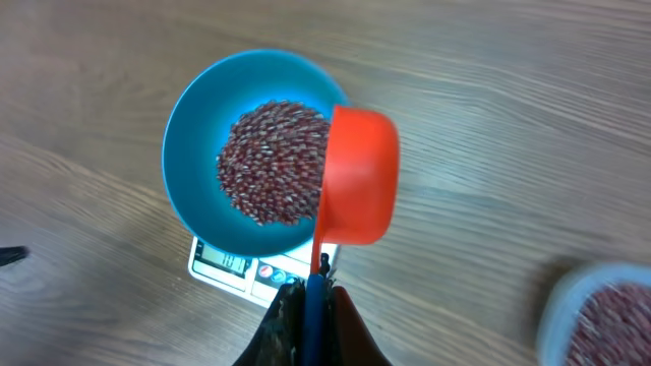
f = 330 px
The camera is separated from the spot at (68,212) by 42.4cm.
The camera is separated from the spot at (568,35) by 31.3cm.
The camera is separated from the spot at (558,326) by 24.0cm.
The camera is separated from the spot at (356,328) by 6.7cm.
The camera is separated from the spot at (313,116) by 31.5cm.
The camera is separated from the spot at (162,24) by 40.7cm.
